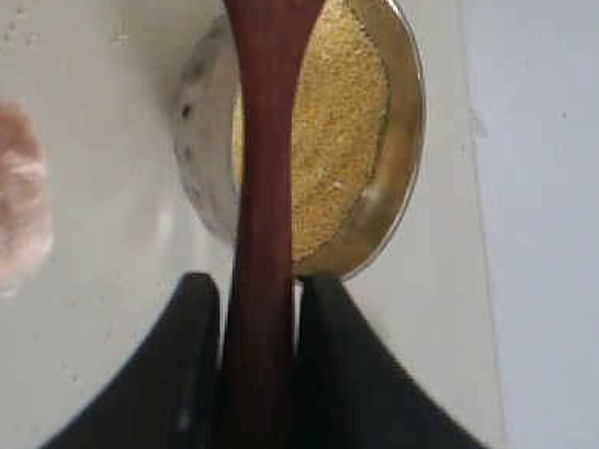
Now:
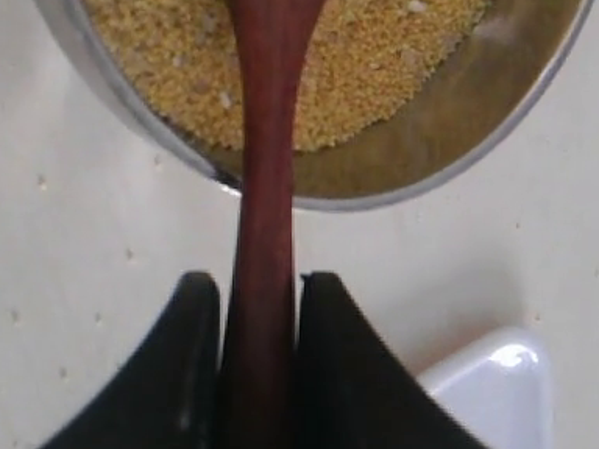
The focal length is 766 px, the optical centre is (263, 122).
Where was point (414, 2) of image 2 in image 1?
[336, 182]
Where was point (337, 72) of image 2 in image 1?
[305, 220]
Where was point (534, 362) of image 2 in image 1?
hidden
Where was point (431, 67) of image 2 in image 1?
[345, 213]
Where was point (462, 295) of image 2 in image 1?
hidden
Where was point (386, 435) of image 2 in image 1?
on the gripper
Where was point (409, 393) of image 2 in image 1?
on the gripper
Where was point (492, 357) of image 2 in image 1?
hidden
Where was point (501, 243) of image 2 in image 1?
[373, 303]
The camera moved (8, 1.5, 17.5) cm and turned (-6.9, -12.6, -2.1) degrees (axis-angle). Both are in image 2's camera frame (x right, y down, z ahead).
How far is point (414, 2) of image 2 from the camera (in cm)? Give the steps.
Same point in image 1: (336, 182)
Lens distortion: small
With the camera's turn undone = (336, 182) rotated by (6.9, 12.6, 2.1) degrees = (512, 96)
Disparity in x = 512 - 414 = 98 px
Pixels from centre = 512 - 263 = 249 px
Depth = (focal length * move right - pixels from centre * move ahead) / disparity = (766 * 8 - 249 * 17.5) / 98 = (6128 - 4357.5) / 98 = 1770.5 / 98 = 18.1 cm
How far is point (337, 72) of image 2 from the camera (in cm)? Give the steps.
Same point in image 1: (305, 220)
Lens distortion: small
With the camera's turn undone = (305, 220) rotated by (6.9, 12.6, 2.1) degrees = (476, 133)
Disparity in x = 476 - 337 = 139 px
Pixels from centre = 476 - 263 = 213 px
Depth = (focal length * move right - pixels from centre * move ahead) / disparity = (766 * 8 - 213 * 17.5) / 139 = (6128 - 3727.5) / 139 = 2400.5 / 139 = 17.3 cm
